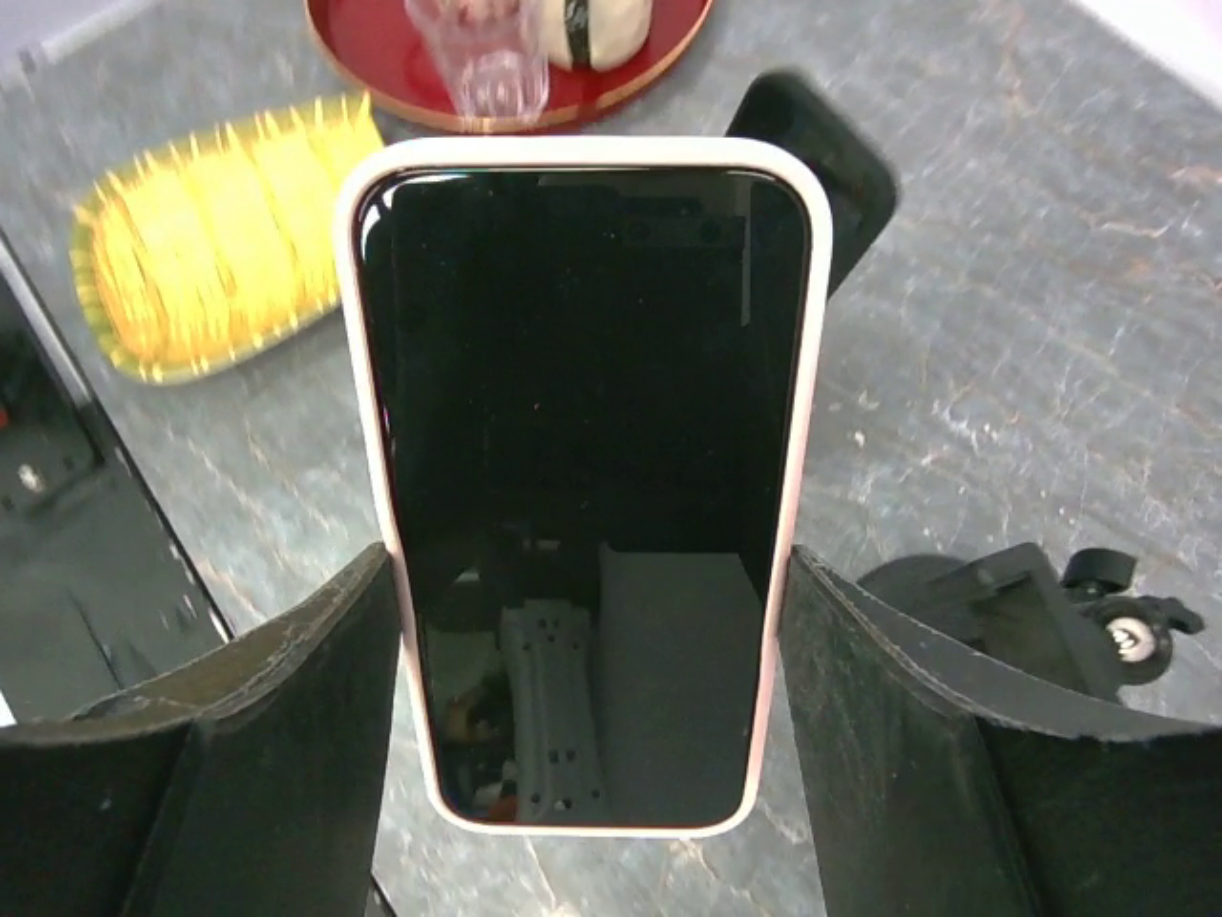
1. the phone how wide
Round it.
approximately 3 inches
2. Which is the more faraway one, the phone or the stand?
the stand
